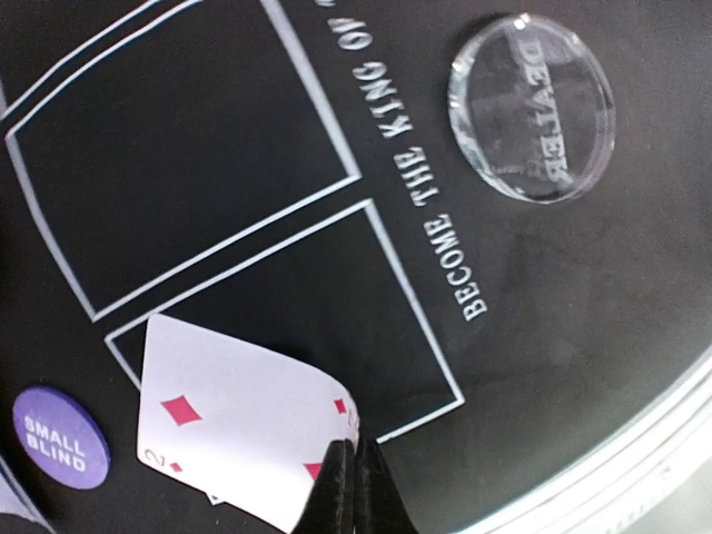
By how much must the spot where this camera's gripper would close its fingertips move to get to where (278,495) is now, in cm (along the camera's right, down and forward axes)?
(-2.3, 2.1, 0.8)

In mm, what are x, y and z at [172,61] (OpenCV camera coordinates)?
(-51, -57, 89)

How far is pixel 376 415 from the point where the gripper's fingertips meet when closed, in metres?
0.022

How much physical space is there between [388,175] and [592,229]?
0.252 feet

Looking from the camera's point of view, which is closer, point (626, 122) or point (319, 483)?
point (319, 483)

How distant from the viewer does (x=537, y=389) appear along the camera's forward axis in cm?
11.7

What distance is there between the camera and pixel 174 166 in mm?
96

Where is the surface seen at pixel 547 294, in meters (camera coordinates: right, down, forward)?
(0.066, 0.011, 0.116)

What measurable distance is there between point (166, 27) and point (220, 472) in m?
0.137

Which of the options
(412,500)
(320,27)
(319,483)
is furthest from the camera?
(412,500)

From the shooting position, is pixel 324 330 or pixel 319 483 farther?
pixel 324 330

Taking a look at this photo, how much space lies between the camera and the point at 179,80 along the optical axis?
91 mm

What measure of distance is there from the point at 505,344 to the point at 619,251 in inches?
2.27

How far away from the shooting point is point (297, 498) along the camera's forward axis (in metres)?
0.100

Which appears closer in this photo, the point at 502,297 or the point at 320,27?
the point at 320,27

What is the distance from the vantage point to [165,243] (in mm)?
100

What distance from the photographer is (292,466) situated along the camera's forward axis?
0.326 ft

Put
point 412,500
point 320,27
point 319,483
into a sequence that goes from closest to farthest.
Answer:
point 319,483 → point 320,27 → point 412,500

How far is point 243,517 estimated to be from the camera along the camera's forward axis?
0.110m

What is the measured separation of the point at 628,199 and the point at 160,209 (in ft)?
0.525

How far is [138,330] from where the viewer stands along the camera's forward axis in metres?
0.105

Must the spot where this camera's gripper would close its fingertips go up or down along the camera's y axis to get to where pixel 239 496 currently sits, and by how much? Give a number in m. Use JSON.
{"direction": "down", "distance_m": 0.025}

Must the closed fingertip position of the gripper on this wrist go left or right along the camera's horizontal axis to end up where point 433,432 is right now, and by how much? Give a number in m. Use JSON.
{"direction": "right", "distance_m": 0.026}

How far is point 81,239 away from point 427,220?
0.348 feet

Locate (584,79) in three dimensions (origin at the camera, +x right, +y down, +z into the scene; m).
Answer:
(0.077, -0.060, 0.100)

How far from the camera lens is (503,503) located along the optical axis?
115 millimetres
